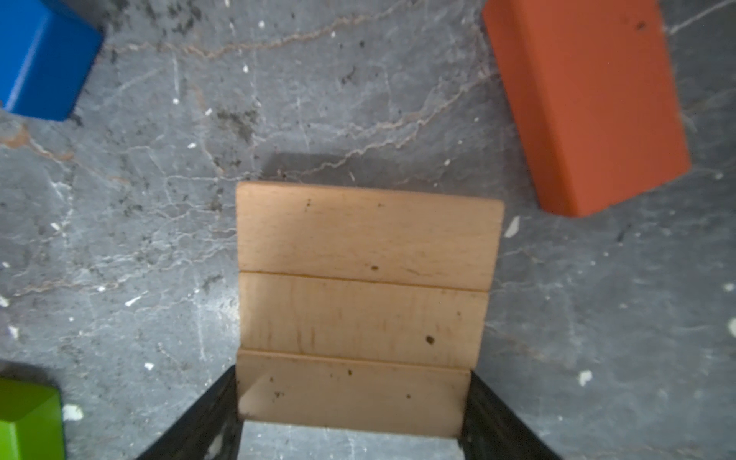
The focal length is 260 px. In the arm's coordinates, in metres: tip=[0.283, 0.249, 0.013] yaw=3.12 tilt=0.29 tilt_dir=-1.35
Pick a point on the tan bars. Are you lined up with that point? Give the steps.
Tan bars: at (366, 279)
Spot straight below the gripper: (348, 378)
Offset right in the image ≈ 0.006 m
Offset up in the image ≈ 0.040 m
Image right, in the arm's axes = (cos(yaw), sin(yaw)) = (cos(3.12), sin(3.12)) = (-1.000, 0.022)
Image up, in the arm's axes = (-sin(yaw), cos(yaw)) = (-0.022, -1.000)
Move = offset right × image right + offset up × image up = 0.006 × (-1.000, 0.022) + 0.040 × (-0.022, -1.000) = (-0.007, -0.040) m
Target = tip + move = (0.283, 0.249) + (-0.007, -0.040) = (0.276, 0.209) m
Distance to move = √((-0.007)² + (-0.040)²) = 0.041 m
Lined up (within 0.02 m)? 0.041 ≥ 0.02, so no
